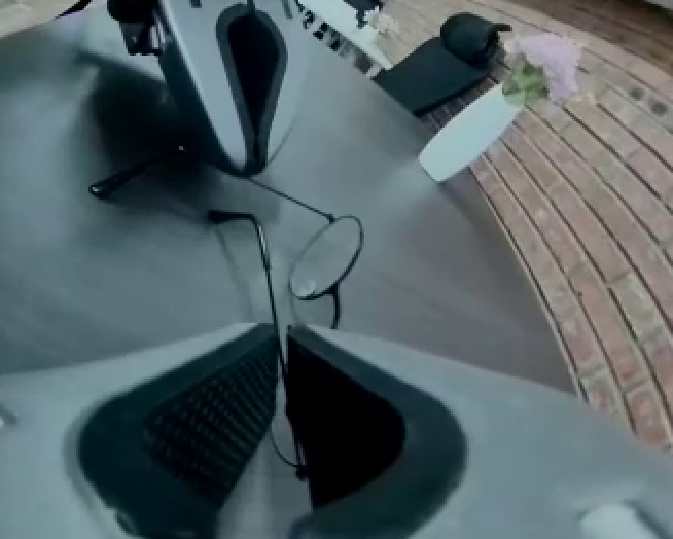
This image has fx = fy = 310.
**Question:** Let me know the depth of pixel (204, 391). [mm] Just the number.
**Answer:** 76

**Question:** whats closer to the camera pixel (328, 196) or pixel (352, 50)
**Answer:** pixel (328, 196)

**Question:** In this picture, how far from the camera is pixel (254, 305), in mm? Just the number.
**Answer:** 165

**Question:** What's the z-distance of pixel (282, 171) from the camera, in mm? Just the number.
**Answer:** 240

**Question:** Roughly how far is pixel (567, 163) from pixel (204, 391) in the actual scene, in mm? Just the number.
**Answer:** 863

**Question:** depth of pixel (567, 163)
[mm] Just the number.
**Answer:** 650

